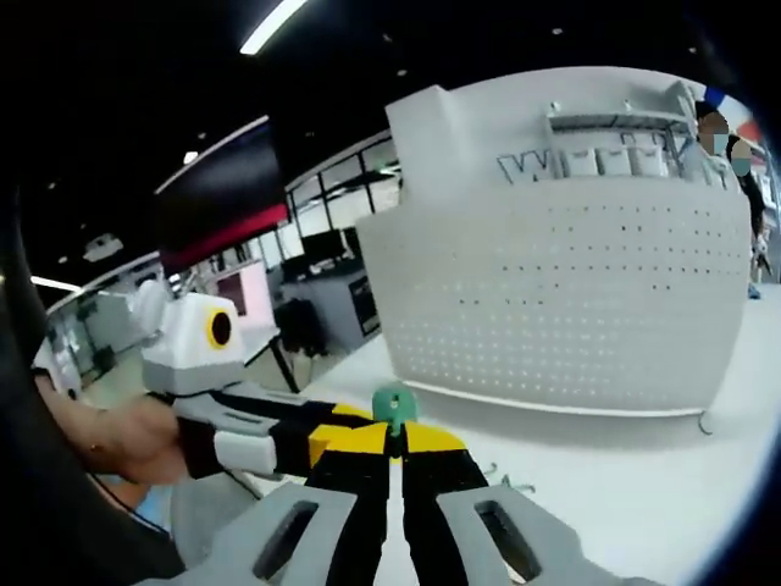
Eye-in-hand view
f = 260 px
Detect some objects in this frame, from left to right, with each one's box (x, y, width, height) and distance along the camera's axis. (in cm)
1. large flat screen: [156, 118, 132, 154]; 59.1 cm
2. black office chair: [275, 299, 52, 59]; 269.8 cm
3. black computer monitor: [282, 255, 30, 27]; 290.0 cm
4. black computer monitor: [301, 231, 44, 34]; 302.9 cm

